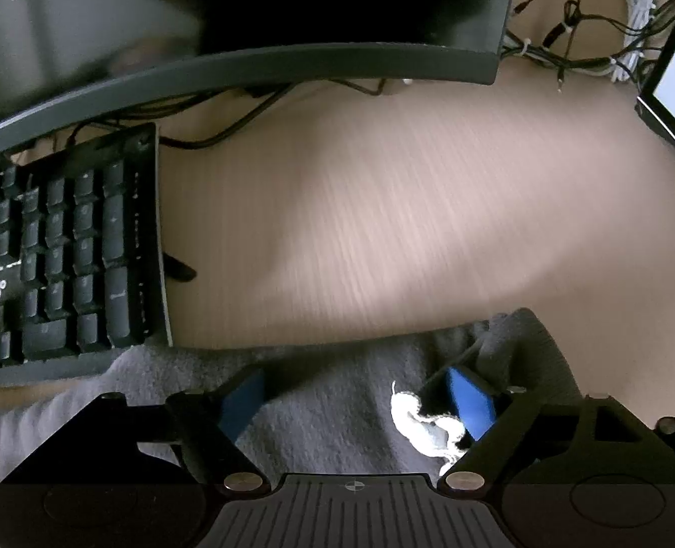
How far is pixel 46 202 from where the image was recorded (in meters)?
0.156

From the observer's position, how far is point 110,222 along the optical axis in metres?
0.156

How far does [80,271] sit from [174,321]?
0.056m

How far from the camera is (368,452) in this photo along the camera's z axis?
0.136m

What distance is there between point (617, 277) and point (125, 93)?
0.307m

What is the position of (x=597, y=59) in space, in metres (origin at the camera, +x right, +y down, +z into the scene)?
(0.312, -0.265, 0.320)

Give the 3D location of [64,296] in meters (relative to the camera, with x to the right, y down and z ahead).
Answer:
(-0.131, 0.010, 0.145)

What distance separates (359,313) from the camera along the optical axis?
0.188 m

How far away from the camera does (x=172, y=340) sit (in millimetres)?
161

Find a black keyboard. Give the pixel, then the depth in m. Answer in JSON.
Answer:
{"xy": [50, 250], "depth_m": 0.150}

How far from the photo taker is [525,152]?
0.261 metres

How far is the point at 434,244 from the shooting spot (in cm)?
21.1

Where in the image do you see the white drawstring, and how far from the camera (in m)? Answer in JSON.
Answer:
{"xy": [420, 423], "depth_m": 0.131}

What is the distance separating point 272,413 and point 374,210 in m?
0.132

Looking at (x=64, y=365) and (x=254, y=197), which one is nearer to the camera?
(x=64, y=365)

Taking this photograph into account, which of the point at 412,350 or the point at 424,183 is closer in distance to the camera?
the point at 412,350

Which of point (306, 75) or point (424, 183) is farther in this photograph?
point (424, 183)

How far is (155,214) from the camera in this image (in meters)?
0.174

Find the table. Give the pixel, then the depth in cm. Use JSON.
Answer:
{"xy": [401, 232], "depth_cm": 21.5}

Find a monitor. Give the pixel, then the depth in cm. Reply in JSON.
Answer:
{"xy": [251, 39], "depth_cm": 13.0}

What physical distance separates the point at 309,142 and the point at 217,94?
10.4cm
